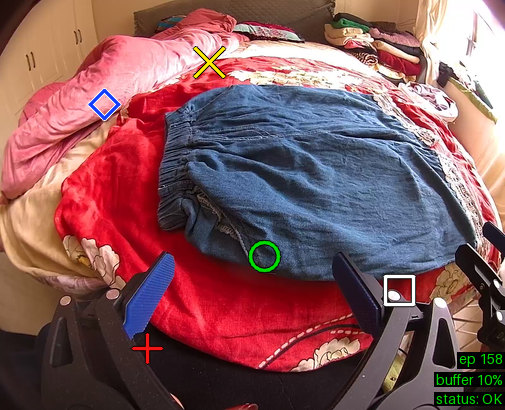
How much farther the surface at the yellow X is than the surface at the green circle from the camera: 443 mm.
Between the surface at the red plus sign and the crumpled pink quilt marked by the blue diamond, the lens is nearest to the surface at the red plus sign.
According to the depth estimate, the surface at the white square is 147 mm from the camera.
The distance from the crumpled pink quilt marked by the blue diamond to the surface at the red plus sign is 467 mm.
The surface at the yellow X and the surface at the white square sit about 824 mm from each other.
